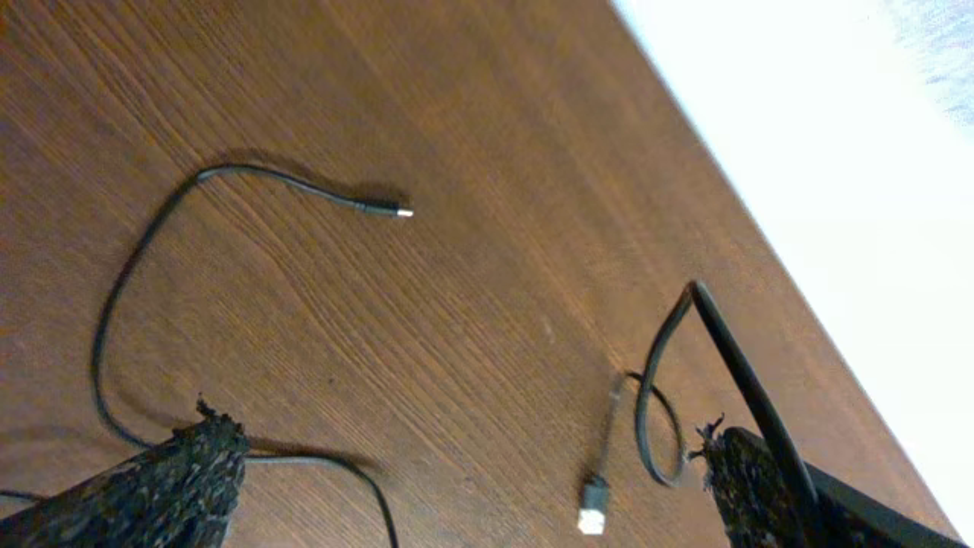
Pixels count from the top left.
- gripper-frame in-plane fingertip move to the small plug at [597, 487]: 0.064 metres to the right, then 0.165 metres down
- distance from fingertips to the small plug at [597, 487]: 0.220 metres
